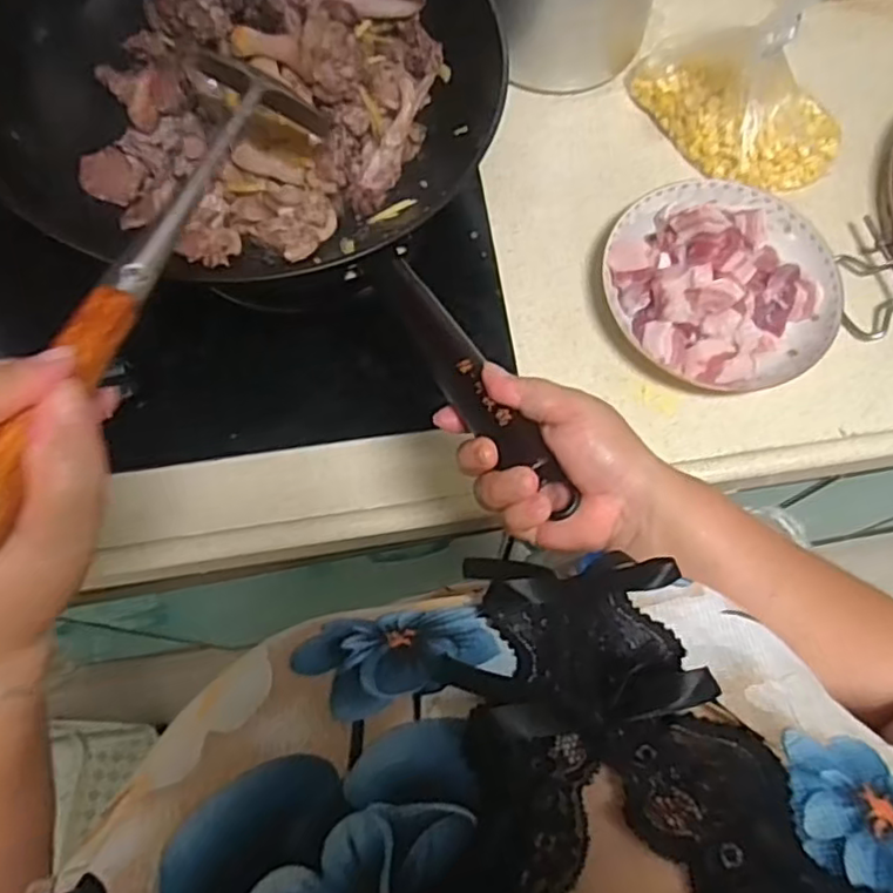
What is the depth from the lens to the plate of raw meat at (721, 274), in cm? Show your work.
Edge pixels: (602, 286), (842, 286)
Actual size across the view ≈ 20.7 cm
Size in the image = 842 − 602 = 240 px
Focal length ≈ 730 px
Distance = focal length × actual size / size in the image = 730 × 20.7 / 240 = 63.0 cm
